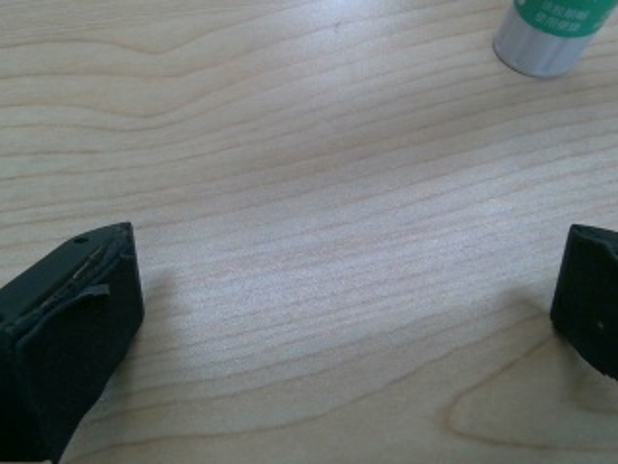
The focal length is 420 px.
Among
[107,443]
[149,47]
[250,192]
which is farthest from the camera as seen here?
[149,47]

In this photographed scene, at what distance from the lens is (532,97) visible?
12.2cm

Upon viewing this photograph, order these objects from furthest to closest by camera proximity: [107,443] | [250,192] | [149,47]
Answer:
1. [149,47]
2. [250,192]
3. [107,443]

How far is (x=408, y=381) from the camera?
90 mm

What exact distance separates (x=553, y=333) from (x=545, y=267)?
0.051ft

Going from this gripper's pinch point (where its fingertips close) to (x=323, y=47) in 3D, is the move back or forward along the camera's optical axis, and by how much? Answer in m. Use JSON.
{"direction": "forward", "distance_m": 0.019}

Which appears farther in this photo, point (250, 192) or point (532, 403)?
point (250, 192)

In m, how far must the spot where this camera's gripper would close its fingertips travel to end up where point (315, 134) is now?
0.030

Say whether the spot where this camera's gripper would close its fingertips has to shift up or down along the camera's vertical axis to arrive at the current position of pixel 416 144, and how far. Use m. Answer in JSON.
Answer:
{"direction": "up", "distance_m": 0.026}

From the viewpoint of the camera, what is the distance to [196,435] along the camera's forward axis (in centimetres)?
8.6

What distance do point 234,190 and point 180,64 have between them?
0.049 meters

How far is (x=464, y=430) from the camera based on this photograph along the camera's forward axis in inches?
3.39

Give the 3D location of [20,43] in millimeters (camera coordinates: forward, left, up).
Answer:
(132, 92, 60)

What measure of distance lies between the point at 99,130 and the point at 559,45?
13.0 cm

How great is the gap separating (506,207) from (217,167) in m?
0.076

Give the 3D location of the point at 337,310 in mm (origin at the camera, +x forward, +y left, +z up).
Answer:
(96, -6, -18)

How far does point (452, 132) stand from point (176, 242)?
8.0cm

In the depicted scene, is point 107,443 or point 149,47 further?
point 149,47

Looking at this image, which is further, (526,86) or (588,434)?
(526,86)

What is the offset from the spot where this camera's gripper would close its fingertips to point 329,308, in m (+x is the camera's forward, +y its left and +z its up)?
(-0.015, 0.004, -0.016)

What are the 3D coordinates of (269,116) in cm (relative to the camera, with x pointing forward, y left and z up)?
(11.9, 1.1, 3.3)

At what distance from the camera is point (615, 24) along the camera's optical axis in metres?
0.135

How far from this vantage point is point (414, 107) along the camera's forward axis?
121 millimetres

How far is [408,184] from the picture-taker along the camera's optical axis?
0.361 ft

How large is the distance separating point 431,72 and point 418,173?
0.119 ft

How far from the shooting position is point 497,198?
10.8 centimetres

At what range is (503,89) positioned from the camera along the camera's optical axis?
4.86 inches
